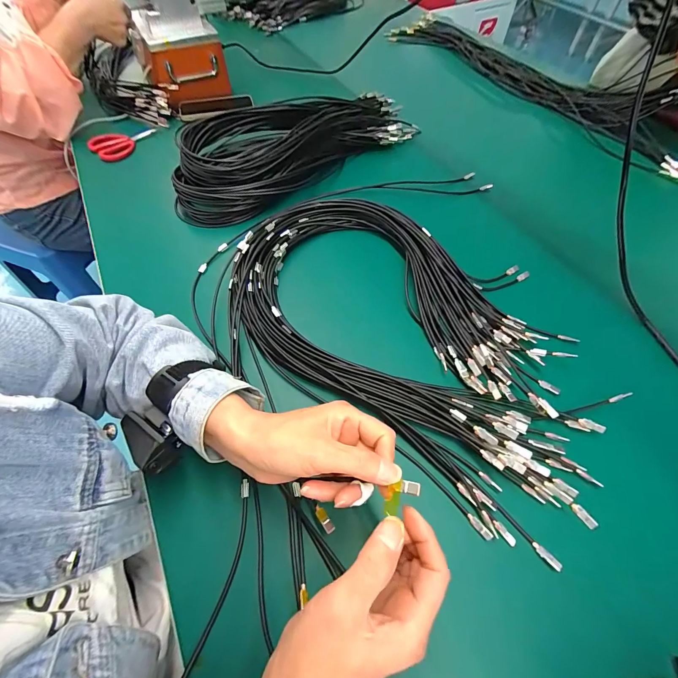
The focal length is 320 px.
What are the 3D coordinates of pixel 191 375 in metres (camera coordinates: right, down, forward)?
(-0.128, 0.032, 0.279)

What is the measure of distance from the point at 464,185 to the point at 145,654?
743mm

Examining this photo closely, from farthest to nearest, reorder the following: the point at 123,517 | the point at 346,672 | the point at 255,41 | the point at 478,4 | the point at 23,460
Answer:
the point at 478,4 → the point at 255,41 → the point at 123,517 → the point at 23,460 → the point at 346,672

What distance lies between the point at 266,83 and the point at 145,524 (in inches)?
44.20

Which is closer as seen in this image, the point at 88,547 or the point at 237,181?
the point at 88,547

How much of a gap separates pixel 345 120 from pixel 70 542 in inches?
28.17

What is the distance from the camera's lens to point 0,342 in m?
0.22

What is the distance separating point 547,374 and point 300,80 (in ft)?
3.26

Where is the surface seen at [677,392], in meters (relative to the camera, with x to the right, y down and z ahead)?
(0.390, 0.062, 0.370)

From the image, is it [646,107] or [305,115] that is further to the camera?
[646,107]

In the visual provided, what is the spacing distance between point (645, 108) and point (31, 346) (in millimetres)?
1105

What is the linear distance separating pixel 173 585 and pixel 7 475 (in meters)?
0.17

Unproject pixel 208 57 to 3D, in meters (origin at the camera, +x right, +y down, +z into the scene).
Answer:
(-0.293, -0.633, 0.723)

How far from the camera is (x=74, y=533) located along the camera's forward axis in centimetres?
22.1

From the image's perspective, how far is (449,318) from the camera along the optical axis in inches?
16.65

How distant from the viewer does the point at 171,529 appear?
0.30m

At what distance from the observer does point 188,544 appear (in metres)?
0.30

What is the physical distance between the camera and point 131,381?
0.29 metres

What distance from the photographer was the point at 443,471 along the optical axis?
32.7 cm

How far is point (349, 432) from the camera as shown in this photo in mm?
239

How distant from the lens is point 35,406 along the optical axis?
21.0cm

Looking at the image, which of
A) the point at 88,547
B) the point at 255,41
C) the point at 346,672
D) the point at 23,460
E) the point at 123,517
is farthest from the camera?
the point at 255,41
